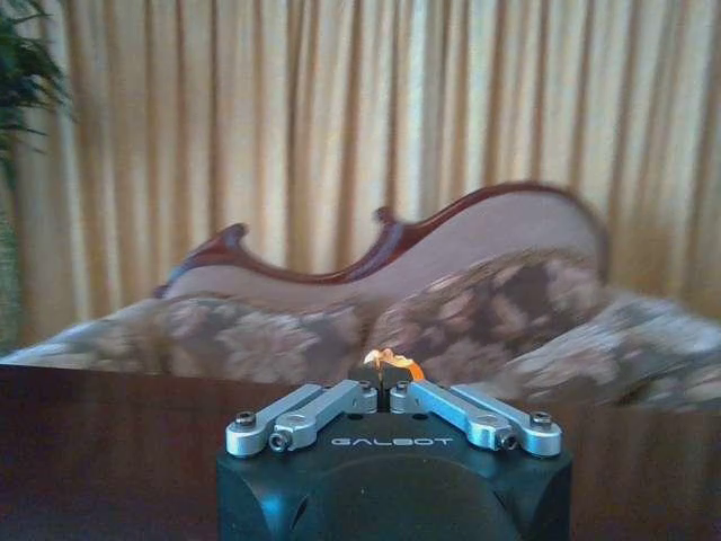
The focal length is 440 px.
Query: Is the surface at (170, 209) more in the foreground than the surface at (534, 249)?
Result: nope
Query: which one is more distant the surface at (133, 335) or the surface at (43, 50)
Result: the surface at (43, 50)
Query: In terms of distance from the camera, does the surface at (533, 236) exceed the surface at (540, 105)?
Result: nope
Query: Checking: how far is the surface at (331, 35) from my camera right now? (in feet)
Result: 6.7 feet
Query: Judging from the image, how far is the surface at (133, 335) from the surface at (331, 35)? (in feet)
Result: 5.2 feet
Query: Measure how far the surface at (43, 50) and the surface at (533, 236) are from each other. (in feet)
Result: 6.5 feet
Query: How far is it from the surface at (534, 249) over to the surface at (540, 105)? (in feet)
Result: 3.3 feet
